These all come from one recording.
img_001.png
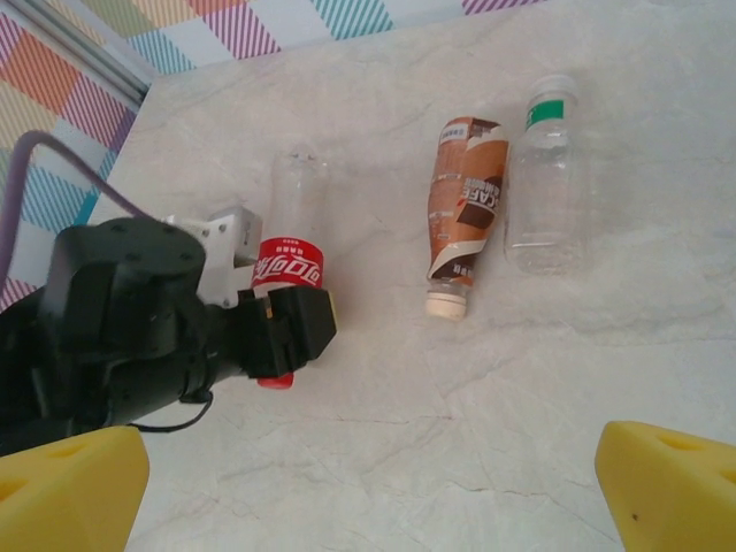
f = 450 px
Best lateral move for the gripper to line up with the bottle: right.
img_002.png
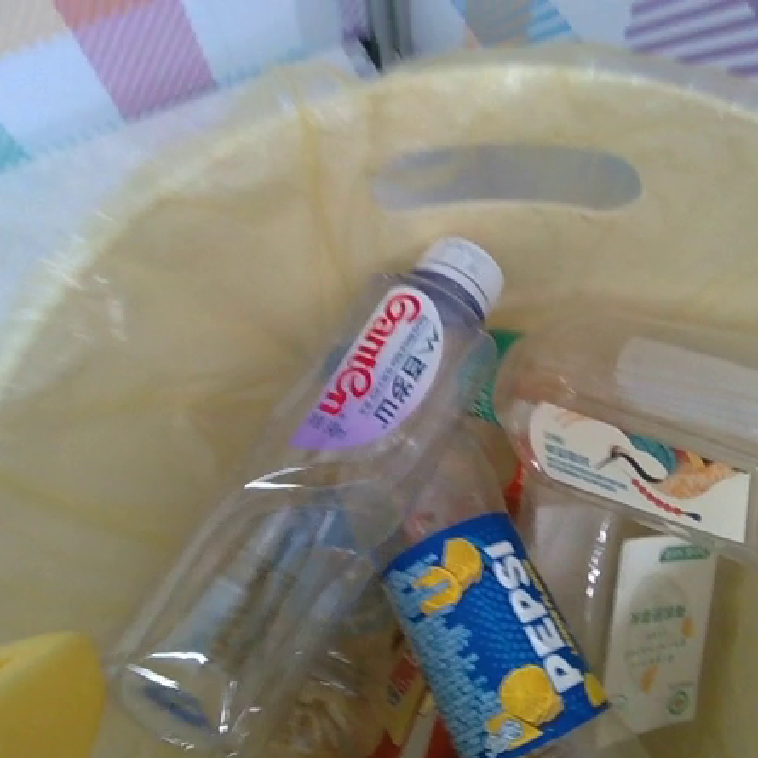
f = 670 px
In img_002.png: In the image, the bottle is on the left.
